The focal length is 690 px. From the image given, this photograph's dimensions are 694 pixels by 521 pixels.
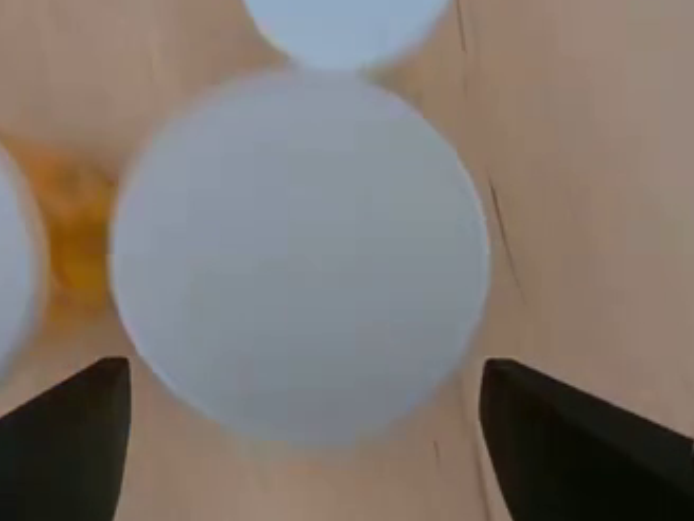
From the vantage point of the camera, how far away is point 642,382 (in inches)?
5.70

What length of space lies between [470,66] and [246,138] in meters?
0.072

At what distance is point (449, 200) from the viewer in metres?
0.082

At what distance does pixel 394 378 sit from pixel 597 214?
0.077m

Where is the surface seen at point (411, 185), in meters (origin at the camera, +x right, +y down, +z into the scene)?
(0.007, -0.009, 0.082)

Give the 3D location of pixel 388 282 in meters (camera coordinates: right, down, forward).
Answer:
(0.005, 0.003, 0.082)

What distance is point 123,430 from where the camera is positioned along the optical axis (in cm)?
9.7

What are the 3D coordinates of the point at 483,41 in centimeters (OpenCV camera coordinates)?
(2.6, -4.3, 13.8)

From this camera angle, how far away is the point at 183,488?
0.437ft

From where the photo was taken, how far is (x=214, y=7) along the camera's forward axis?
0.454ft

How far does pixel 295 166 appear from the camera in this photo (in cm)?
8.1

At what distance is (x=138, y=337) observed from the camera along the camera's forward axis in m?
0.081

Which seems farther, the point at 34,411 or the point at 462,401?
the point at 462,401

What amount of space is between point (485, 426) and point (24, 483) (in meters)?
0.070

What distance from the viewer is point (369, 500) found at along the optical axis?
0.136 meters

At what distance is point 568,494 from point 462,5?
0.093m

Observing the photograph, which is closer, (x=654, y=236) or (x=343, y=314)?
(x=343, y=314)

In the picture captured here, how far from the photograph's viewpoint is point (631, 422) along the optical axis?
8.6 cm

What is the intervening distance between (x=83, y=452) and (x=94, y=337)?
2.25 inches

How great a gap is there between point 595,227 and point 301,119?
0.082m

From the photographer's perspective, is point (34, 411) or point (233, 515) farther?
point (233, 515)
